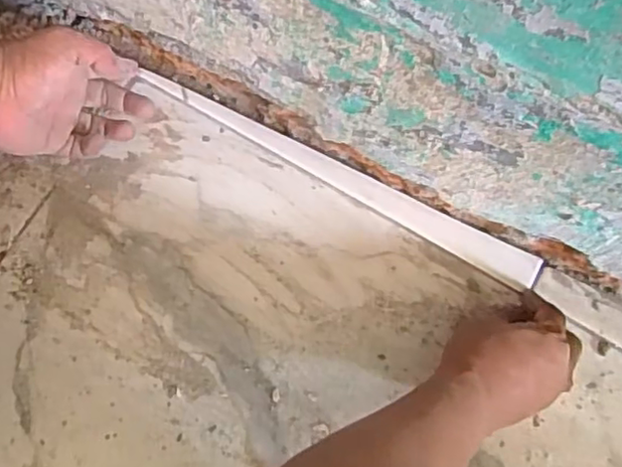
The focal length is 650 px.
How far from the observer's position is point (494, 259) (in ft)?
1.858

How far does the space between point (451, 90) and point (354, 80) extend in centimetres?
6.4

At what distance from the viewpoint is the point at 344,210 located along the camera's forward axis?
1.885ft

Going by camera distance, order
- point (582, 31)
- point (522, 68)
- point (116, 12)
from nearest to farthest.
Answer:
point (582, 31)
point (522, 68)
point (116, 12)

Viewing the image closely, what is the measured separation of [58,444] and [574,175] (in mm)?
445

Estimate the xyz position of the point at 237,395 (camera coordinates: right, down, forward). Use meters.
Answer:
(-0.061, 0.136, 0.542)

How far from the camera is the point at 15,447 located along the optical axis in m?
0.532

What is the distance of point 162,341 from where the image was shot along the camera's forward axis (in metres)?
0.550

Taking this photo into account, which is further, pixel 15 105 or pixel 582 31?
pixel 15 105

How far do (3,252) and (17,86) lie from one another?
0.179 m

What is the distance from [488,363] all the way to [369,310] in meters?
0.131

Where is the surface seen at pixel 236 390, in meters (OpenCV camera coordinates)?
(-0.062, 0.132, 0.543)

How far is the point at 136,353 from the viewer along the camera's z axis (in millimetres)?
548

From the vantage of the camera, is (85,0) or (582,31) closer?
(582,31)

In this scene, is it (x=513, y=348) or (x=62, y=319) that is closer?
(x=513, y=348)

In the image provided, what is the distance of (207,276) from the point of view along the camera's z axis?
56.3 cm

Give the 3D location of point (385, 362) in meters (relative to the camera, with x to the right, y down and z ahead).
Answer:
(0.063, 0.109, 0.547)

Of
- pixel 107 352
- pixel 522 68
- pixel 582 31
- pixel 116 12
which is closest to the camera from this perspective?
pixel 582 31

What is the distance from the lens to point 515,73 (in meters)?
0.287

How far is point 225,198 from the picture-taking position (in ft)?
1.894

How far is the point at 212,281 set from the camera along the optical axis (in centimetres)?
56.2

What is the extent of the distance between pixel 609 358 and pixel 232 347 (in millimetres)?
322

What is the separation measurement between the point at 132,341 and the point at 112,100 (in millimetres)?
208
